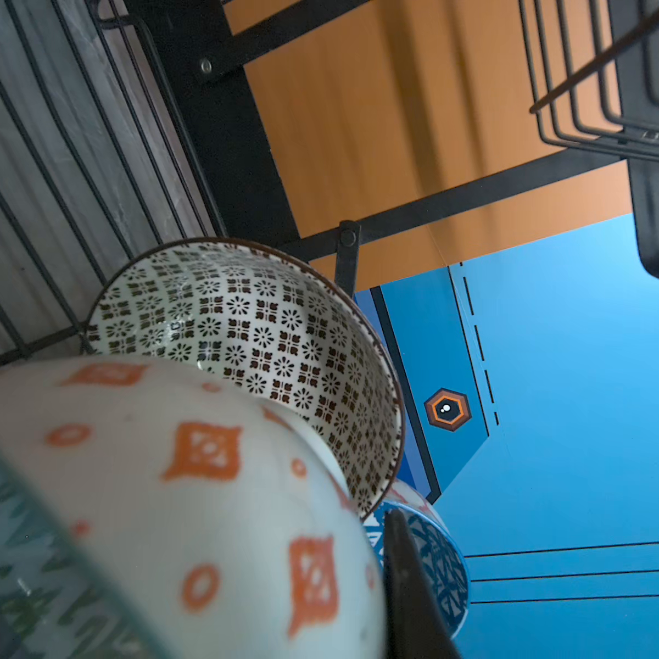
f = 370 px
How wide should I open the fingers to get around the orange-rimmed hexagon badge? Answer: 43 mm.
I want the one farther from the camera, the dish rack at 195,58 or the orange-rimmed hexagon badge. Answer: The orange-rimmed hexagon badge.
